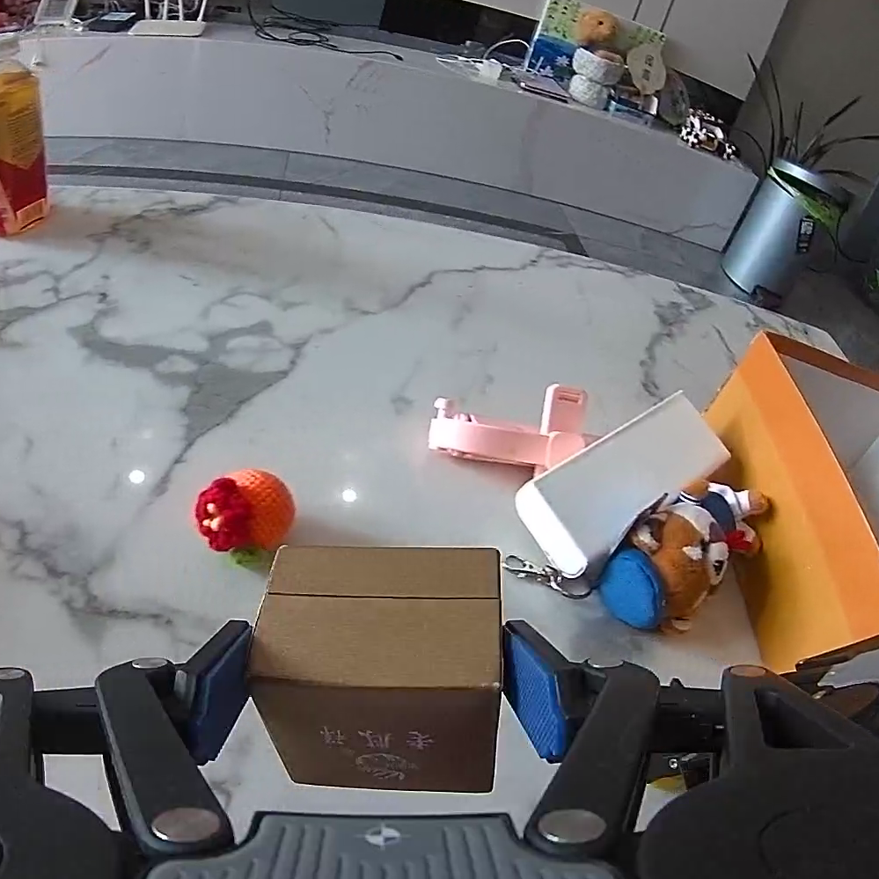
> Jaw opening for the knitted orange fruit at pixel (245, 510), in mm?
50
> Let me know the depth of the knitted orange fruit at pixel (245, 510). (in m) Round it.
0.31
